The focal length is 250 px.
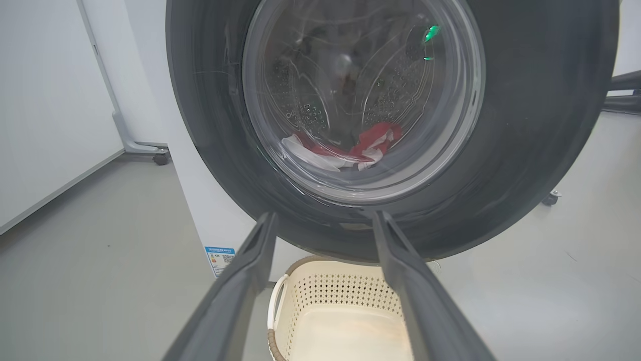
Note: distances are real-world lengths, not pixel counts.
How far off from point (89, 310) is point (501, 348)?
79.9 centimetres

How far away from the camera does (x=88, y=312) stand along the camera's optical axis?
1.296 ft

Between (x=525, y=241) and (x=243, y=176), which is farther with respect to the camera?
(x=525, y=241)

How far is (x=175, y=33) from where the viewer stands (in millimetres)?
243

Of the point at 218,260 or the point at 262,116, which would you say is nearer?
the point at 262,116

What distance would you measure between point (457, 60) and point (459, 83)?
29 millimetres

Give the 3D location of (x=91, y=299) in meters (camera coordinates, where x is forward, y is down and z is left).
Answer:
(0.412, 0.199, 0.422)

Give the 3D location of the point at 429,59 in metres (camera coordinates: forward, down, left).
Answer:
(0.315, -0.172, -0.139)

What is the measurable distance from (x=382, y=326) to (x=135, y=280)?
19.33 inches

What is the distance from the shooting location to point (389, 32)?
308 millimetres

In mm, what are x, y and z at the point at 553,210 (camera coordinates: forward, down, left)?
(1015, 90, -988)

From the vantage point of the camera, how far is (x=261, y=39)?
11.59 inches

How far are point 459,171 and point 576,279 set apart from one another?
2.480ft

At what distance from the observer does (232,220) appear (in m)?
0.46

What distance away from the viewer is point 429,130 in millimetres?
345

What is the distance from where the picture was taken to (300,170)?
388mm

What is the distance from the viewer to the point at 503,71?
0.27m

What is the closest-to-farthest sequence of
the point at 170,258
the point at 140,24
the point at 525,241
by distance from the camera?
the point at 140,24, the point at 170,258, the point at 525,241

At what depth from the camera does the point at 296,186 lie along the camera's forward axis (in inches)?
15.16

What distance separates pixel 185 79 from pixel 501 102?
0.37 m

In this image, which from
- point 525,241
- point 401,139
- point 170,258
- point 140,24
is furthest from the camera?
point 525,241

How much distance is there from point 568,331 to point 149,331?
907 mm

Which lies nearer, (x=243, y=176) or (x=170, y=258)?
(x=243, y=176)
